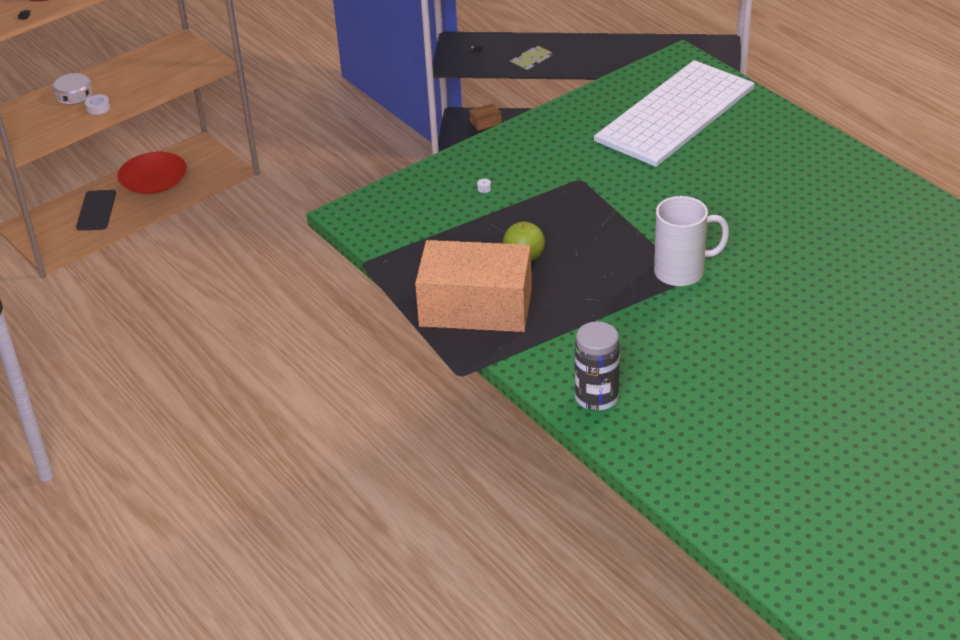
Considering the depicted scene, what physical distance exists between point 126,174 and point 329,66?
68.1cm

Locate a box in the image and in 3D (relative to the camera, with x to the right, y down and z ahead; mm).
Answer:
(474, 285), at (-8, -50, 2349)

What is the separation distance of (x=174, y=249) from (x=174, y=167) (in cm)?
30.1

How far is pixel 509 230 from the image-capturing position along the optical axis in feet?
8.195

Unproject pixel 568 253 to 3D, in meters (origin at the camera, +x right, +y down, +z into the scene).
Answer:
(0.139, -0.105, 2.534)

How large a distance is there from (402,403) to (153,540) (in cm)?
57.8

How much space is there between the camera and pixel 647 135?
9.003ft

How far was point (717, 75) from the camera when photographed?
2.878 m

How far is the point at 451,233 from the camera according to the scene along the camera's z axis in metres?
2.586

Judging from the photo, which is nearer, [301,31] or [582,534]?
[582,534]

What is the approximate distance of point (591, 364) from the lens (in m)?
2.200

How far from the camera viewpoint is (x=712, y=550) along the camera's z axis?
81.07 inches

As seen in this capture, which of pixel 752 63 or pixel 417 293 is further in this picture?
pixel 752 63

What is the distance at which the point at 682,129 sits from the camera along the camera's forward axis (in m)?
2.753

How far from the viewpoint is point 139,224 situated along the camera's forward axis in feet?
12.392

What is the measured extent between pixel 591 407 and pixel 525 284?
22.9cm

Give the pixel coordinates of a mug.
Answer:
[683, 240]

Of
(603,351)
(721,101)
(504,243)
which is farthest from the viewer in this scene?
(721,101)

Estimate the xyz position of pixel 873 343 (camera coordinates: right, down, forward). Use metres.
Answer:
(0.573, 0.034, 2.345)
